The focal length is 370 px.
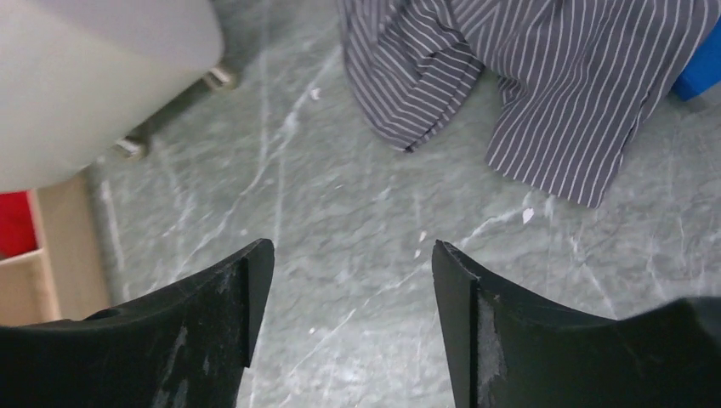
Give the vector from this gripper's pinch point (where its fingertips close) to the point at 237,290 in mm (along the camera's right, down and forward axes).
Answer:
(-33, 8, -40)

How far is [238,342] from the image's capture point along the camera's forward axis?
110 millimetres

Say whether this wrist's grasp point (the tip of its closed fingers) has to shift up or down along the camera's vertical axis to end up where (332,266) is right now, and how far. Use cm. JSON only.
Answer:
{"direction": "down", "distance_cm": 3.6}

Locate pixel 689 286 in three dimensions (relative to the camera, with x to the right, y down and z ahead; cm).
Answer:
(20.9, 5.4, 23.7)

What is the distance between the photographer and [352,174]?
30.6 cm

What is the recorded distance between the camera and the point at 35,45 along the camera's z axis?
0.584 feet

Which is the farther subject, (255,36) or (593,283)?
(255,36)

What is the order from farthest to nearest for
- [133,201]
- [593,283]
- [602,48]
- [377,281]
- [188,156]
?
[133,201] > [188,156] > [377,281] > [593,283] > [602,48]

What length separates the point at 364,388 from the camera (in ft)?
1.016

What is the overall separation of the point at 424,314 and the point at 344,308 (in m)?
0.068

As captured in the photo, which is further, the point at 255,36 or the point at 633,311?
the point at 255,36

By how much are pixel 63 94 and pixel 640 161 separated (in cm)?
35.9

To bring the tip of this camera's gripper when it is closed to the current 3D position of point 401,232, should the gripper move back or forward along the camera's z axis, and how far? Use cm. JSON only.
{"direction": "forward", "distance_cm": 14.5}

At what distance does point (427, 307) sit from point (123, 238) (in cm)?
32.3

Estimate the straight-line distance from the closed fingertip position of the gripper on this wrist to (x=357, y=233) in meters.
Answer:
0.157

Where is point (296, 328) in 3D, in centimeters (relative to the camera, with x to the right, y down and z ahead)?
(-6.3, 11.2, 32.7)

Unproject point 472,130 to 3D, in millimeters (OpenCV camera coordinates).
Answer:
(78, -54, 275)

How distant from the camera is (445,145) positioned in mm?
282

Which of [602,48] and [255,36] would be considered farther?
[255,36]

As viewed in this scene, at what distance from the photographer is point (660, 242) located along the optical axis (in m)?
0.241

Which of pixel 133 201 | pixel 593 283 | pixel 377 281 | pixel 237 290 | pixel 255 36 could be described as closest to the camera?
pixel 237 290

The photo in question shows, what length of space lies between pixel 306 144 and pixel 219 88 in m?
0.104

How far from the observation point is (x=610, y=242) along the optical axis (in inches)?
9.84

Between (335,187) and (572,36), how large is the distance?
7.79 inches

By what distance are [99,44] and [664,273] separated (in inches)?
14.28

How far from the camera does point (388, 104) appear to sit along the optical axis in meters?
0.293

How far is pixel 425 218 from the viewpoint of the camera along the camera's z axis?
0.947ft
